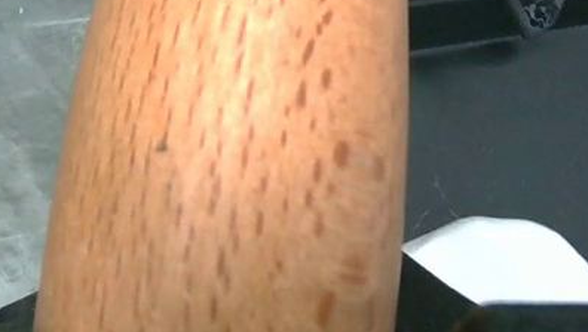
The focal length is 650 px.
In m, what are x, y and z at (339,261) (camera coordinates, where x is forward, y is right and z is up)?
(0.046, 0.003, -0.007)

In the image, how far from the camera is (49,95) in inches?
8.96

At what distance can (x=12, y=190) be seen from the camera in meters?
0.22

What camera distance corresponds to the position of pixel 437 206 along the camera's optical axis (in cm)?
23.7

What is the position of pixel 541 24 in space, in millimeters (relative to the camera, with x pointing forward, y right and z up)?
(242, 94, 54)

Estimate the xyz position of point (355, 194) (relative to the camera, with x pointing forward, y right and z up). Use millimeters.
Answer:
(47, 4, -2)

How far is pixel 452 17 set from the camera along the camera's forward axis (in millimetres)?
240

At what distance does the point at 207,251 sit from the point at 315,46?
0.02m

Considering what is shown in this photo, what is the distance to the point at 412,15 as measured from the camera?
0.23 m

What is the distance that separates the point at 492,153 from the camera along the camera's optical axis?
0.24m

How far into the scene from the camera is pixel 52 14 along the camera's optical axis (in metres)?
0.23

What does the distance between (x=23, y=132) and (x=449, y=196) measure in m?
0.15

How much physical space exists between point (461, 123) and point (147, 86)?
21.3 centimetres

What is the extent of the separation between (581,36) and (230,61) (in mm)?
254

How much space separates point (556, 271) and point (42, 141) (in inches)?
7.27

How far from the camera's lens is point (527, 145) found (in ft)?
0.81

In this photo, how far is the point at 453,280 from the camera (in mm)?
223
